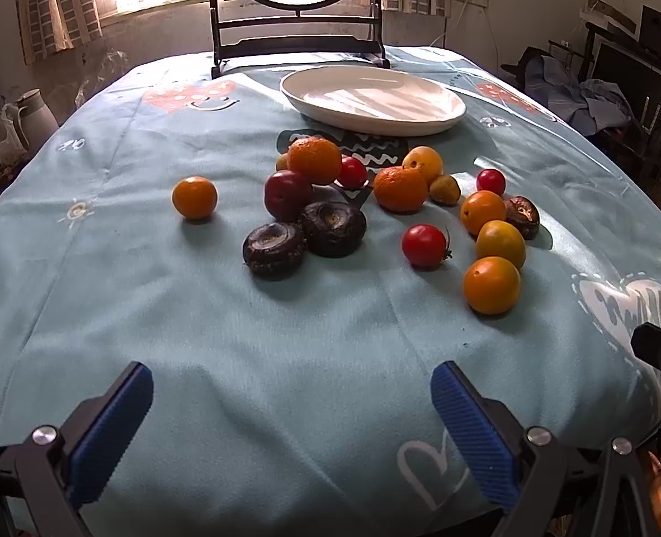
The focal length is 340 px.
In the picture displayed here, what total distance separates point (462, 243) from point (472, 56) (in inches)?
55.13

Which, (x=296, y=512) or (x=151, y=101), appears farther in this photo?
(x=151, y=101)

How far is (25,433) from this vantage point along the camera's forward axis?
0.12 m

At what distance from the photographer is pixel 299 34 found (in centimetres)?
108.2

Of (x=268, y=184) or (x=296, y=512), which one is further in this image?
(x=268, y=184)

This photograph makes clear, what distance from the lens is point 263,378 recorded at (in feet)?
0.53

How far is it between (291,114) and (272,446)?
0.40 m

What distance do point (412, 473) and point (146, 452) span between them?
0.12 metres

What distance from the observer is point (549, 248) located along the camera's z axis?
0.26 m

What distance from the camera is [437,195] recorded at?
28.8 cm

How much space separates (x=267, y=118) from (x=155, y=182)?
0.18 metres

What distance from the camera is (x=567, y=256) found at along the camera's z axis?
0.25 meters

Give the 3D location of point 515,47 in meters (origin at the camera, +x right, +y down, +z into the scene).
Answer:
(0.895, -1.005, 1.177)

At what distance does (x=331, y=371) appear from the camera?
0.17 metres

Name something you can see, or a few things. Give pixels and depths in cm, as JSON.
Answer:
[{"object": "light blue tablecloth", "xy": [235, 347], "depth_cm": 17.9}, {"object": "dark plum", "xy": [288, 195], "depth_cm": 24.9}, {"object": "empty white plate", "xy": [373, 99], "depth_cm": 46.3}]

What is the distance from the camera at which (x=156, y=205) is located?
0.27 metres

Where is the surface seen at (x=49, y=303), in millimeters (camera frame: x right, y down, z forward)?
(-203, 26, 188)

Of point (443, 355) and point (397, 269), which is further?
point (397, 269)
